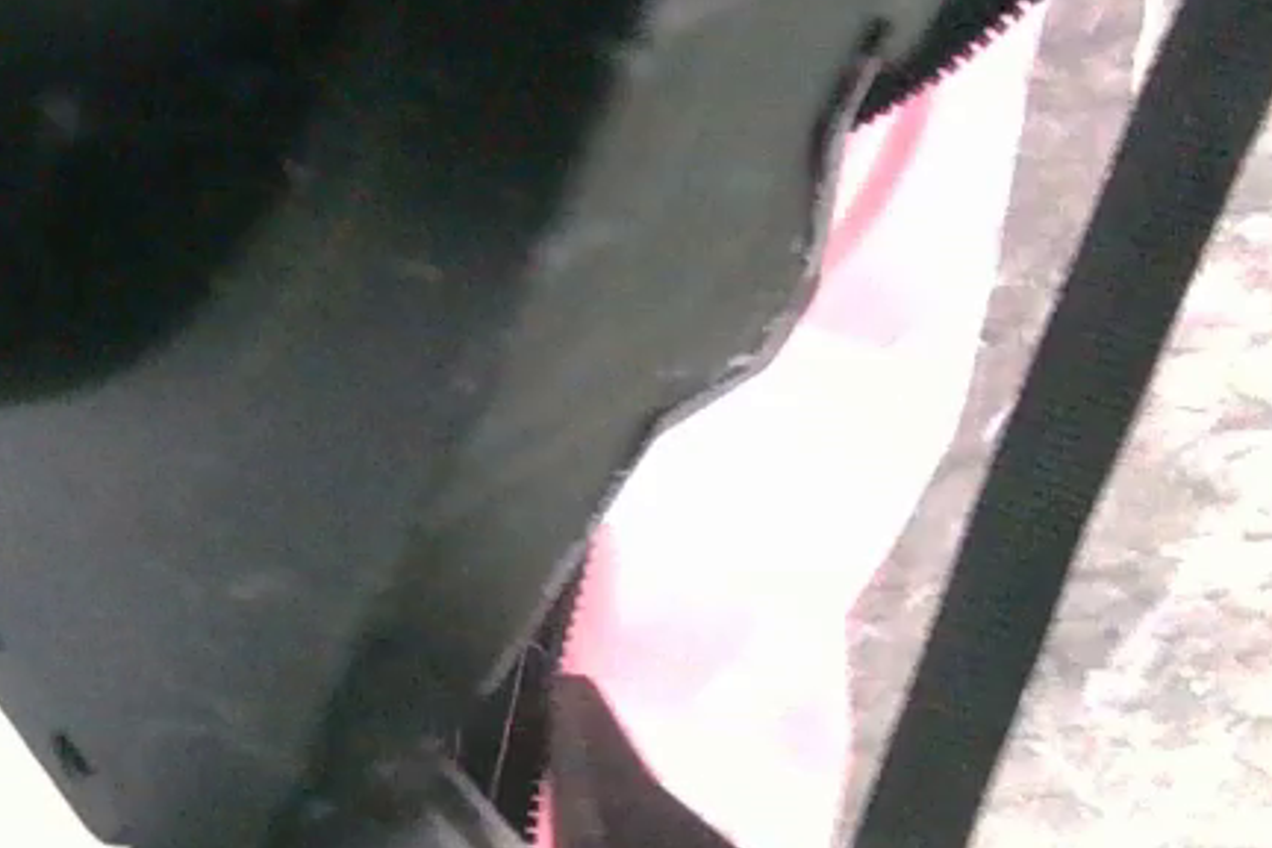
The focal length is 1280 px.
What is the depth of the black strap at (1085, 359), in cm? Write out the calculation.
Physical size: about 2.4 cm
Opposite edges: (1043, 342), (1146, 386)
Size in the image = sqrt((1146 - 1043)^2 + (386 - 342)^2) = 112 px
Depth = focal length * physical size / size in the image = 1280 * 2.4 / 112 = 27.4 cm
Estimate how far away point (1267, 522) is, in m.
0.278
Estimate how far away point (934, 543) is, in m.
0.292
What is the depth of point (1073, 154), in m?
0.286
